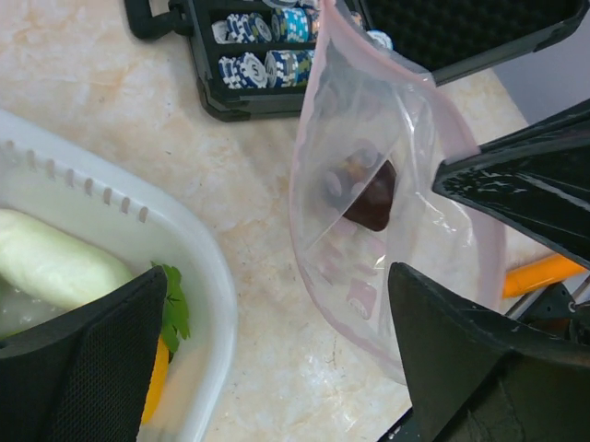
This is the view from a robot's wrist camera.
Quick one: depth of the tub near (187, 250)? Reply in plain English. Answer: The image puts the tub near (187, 250) at a depth of 9.5 inches.
What's the length of the vector from the point at (439, 358) to the tub near (187, 250)? Reply in plain English. Answer: From the point at (439, 358) to the tub near (187, 250) it is 6.8 inches.
The table near (66, 93) and the point at (529, 87): distance? Reply in plain English. Answer: The point at (529, 87) lies at a distance from the table near (66, 93) of about 26.2 inches.
Could you estimate how far the point at (55, 203) is from the camera? Reply in plain English. Answer: The point at (55, 203) sits 11.1 inches from the camera.
Is the table near (66, 93) more distant from the camera than 30 inches? Answer yes or no. Answer: No
How far back from the lens is the point at (223, 270)? Reply in plain English. Answer: Along the camera's viewing axis, the point at (223, 270) is 9.5 inches out.
Say the depth of the point at (64, 183). Reply in plain English. Answer: The camera's distance to the point at (64, 183) comes out to 9.3 inches.
